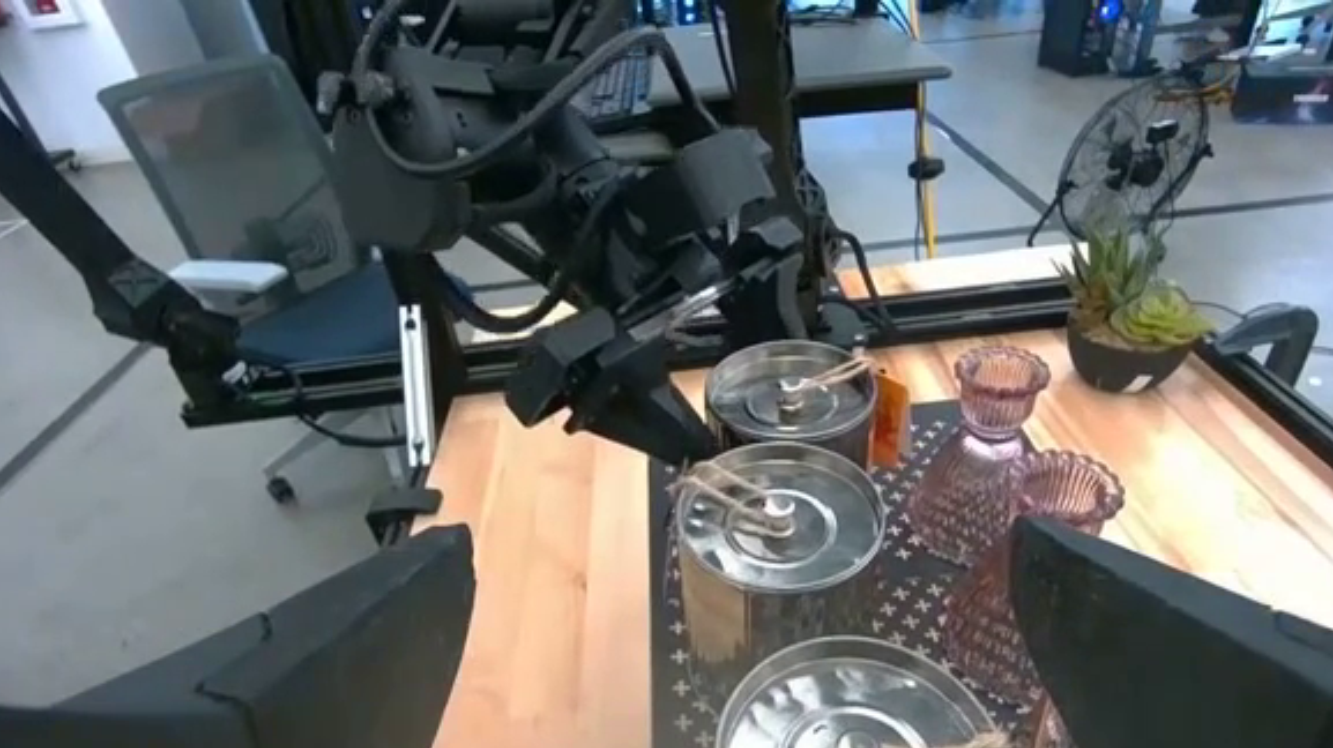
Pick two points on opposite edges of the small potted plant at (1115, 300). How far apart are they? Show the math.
Real size ≈ 12.4 cm
Edges: (1089, 256), (1162, 379)
Size in pixels = √((1162 - 1089)² + (379 - 256)²) = 143 px
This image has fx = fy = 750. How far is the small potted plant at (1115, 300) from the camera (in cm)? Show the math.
Distance from the camera = focal length × real size / size in pixels = 750 × 12.4 / 143 = 65.0 cm
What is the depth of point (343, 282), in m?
2.101
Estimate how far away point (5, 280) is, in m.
3.566
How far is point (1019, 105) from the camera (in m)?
4.348
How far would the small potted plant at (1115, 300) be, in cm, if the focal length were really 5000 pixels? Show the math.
Distance from the camera = focal length × real size / size in pixels = 5000 × 12.4 / 143 = 433.6 cm
